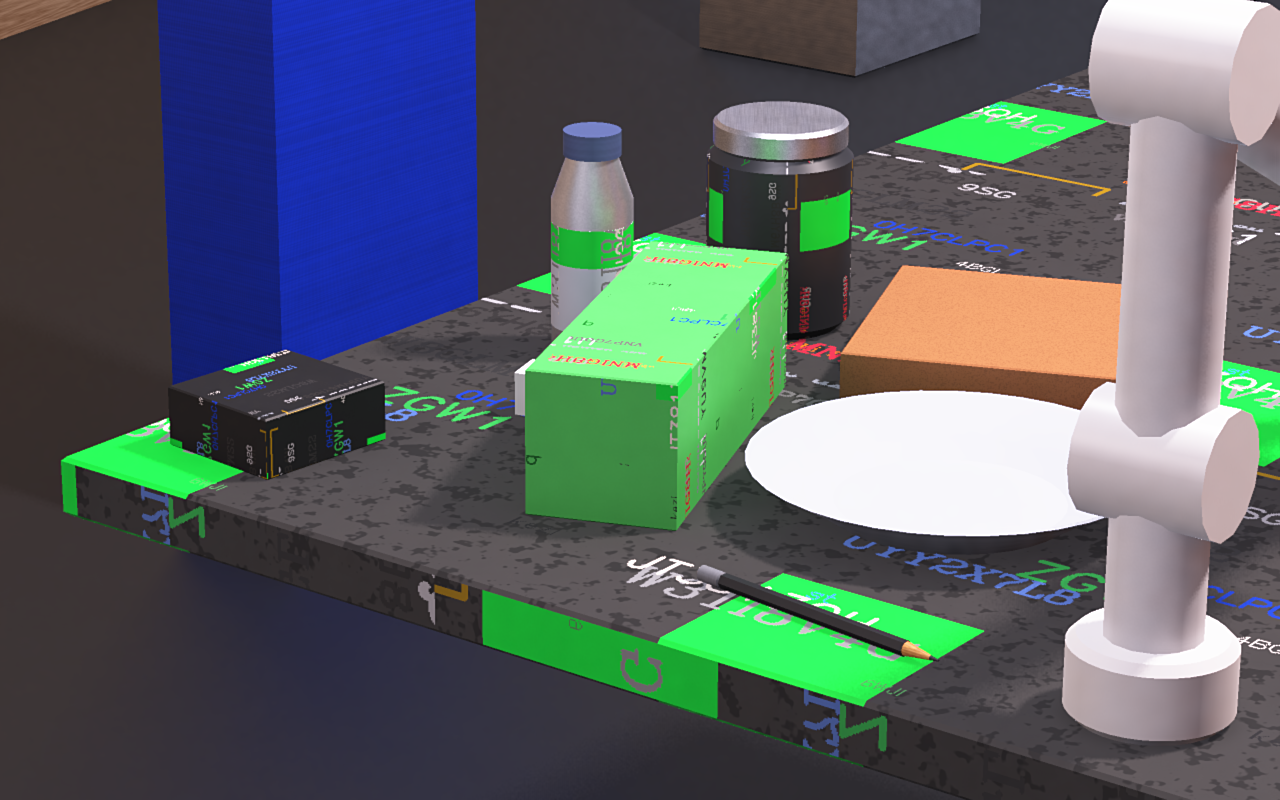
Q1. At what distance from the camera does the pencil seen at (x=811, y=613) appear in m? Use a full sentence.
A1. The scene depth at the pencil seen at (x=811, y=613) is 1.53 meters.

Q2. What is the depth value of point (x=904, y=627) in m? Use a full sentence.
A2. From the look of it, point (x=904, y=627) is 1.53 meters from the camera.

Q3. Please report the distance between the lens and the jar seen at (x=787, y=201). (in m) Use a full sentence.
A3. In camera coordinates, the jar seen at (x=787, y=201) has a depth of 1.86 meters.

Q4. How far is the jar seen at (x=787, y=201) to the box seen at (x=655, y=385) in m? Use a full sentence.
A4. The jar seen at (x=787, y=201) and the box seen at (x=655, y=385) are 0.28 meters apart.

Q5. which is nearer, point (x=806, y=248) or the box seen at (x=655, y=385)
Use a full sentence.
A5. Between the box seen at (x=655, y=385) and point (x=806, y=248), the nearer to the camera turns out to be the box seen at (x=655, y=385).

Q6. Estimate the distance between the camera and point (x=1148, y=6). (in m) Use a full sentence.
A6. The z-distance from the camera to point (x=1148, y=6) is 1.34 meters.

